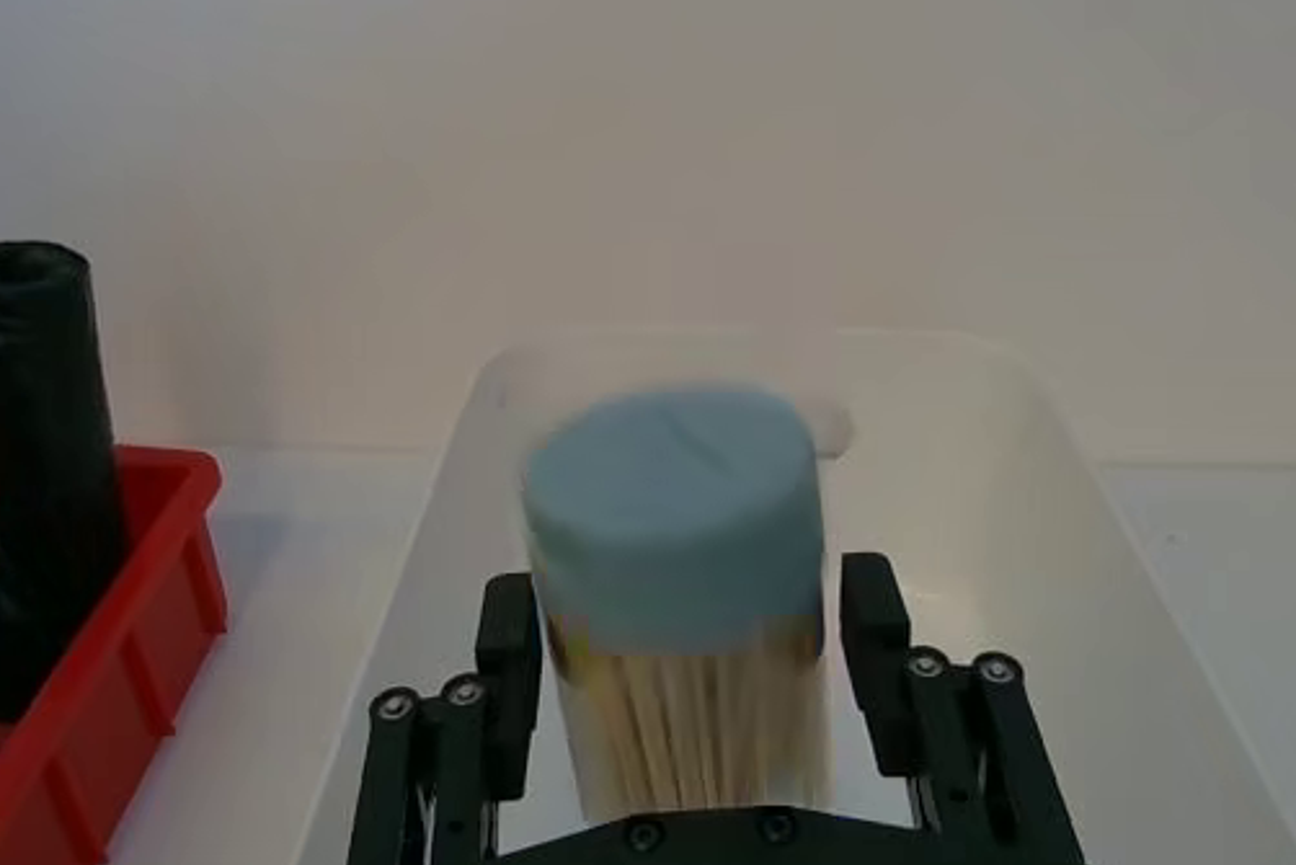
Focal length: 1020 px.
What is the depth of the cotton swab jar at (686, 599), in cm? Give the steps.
Real size ~ 3.8 cm
Edge pixels: (547, 612), (819, 588)
Apparent size = sqrt((819 - 547)**2 + (612 - 588)**2) = 273 px
Distance = focal length * real size / apparent size = 1020 * 3.8 / 273 = 14.2 cm
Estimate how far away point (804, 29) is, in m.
0.390
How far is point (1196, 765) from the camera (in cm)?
22.8
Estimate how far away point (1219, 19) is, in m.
0.377
